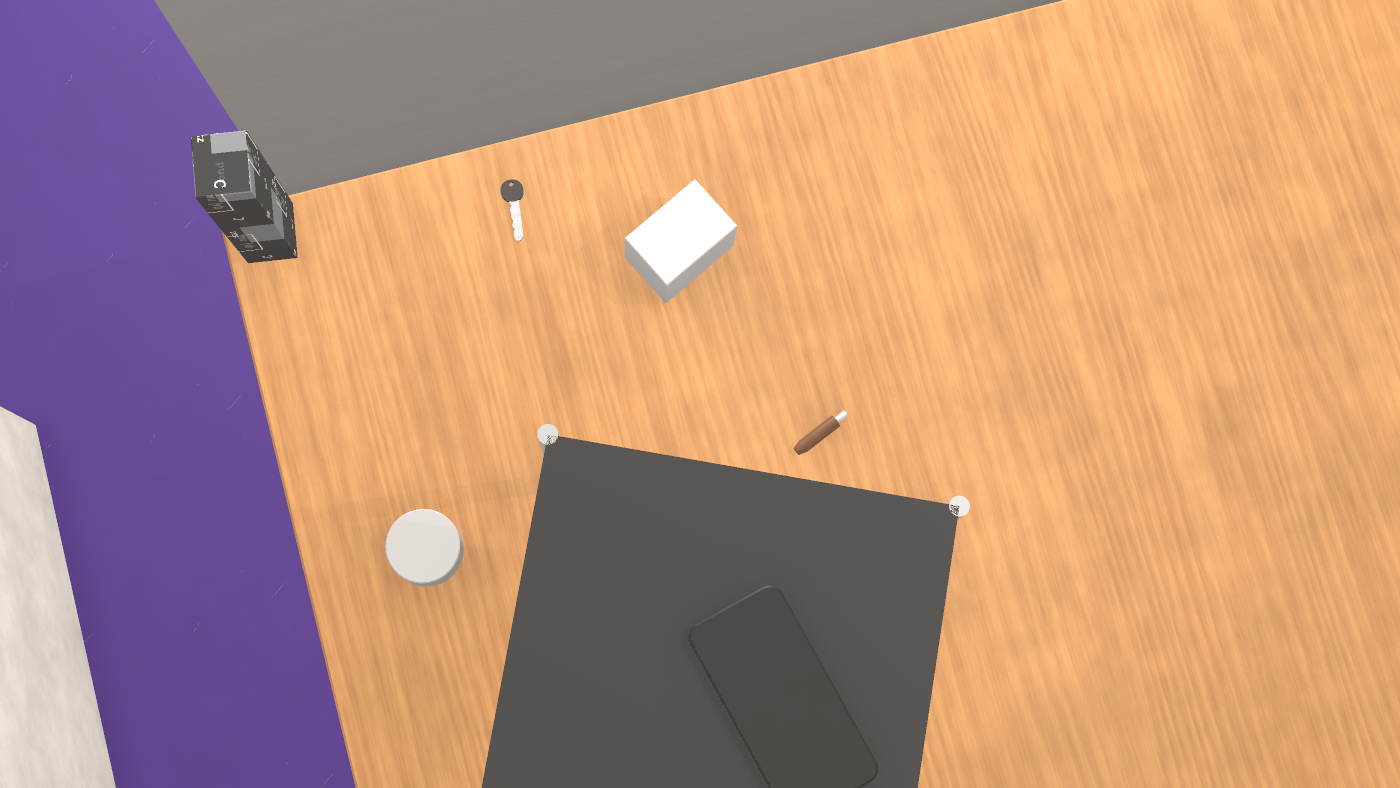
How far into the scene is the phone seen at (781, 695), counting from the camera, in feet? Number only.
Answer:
4.2
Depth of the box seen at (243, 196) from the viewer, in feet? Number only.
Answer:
4.6
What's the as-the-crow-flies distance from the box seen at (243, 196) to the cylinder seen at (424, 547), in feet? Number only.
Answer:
1.0
